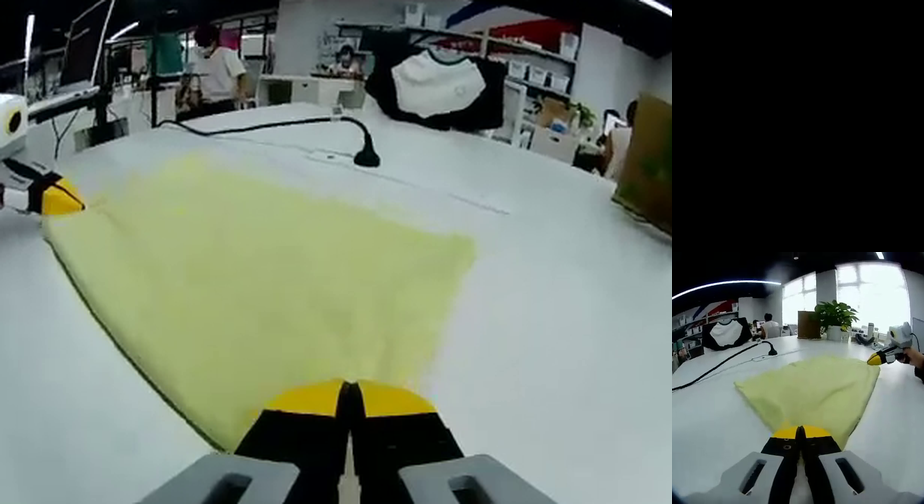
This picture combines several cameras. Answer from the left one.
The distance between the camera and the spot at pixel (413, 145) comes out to 23 in.
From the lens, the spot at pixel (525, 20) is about 126 in away.
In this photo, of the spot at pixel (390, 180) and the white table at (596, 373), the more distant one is the spot at pixel (390, 180).
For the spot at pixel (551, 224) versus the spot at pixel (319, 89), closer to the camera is the spot at pixel (551, 224).
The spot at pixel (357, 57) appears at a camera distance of 153 in.
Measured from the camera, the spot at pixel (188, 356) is 5 in away.
